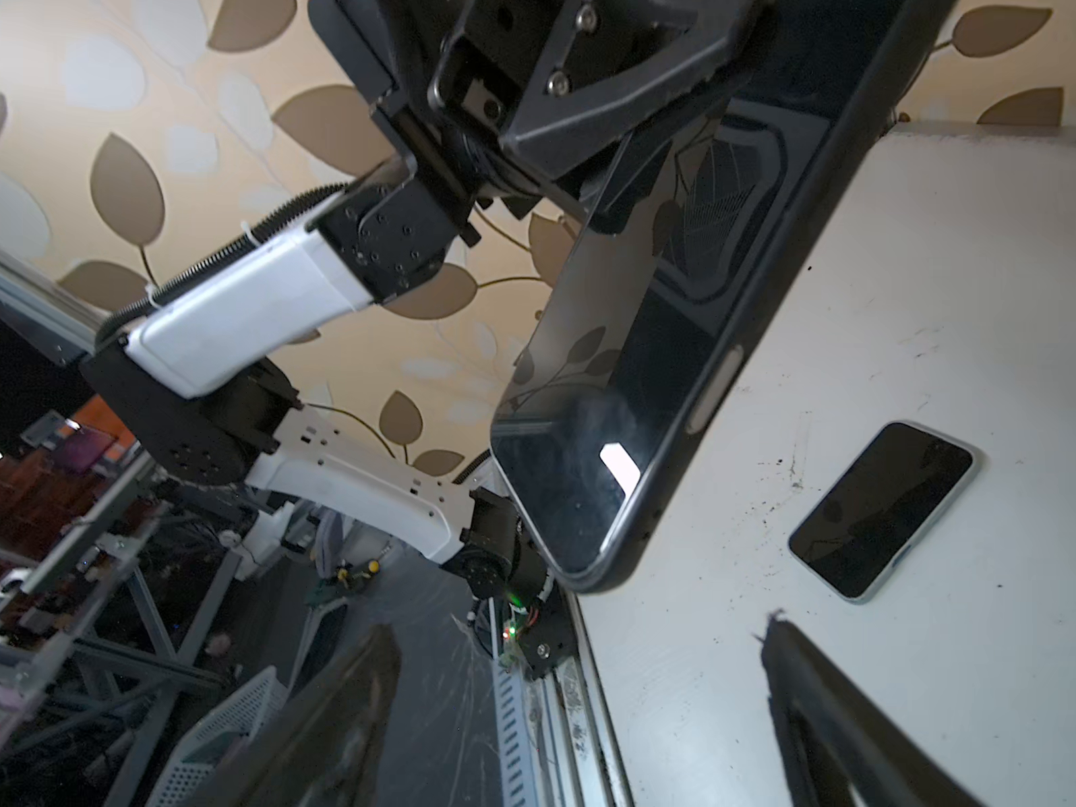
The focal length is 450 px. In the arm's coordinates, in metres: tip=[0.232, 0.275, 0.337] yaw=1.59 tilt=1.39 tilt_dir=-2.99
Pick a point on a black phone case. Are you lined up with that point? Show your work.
Black phone case: at (650, 349)
Spot straight below the gripper: below the picture
Error right in the picture ~ 0.038 m
Error up in the picture ~ 0.043 m
Picture right, in the arm's axes = (cos(yaw), sin(yaw)) = (cos(1.59), sin(1.59)) = (-0.019, 1.000)
Picture up, in the arm's axes = (-sin(yaw), cos(yaw)) = (-1.000, -0.019)
Move = error right * picture right + error up * picture up = 0.038 * (-0.019, 1.000) + 0.043 * (-1.000, -0.019) = (-0.044, 0.037) m
New position = tip + move = (0.232, 0.275) + (-0.044, 0.037) = (0.188, 0.312) m
Distance to move = sqrt((-0.044)**2 + 0.037**2) = 0.057 m
Lined up (within 0.02 m)? 0.057 >= 0.02, so no
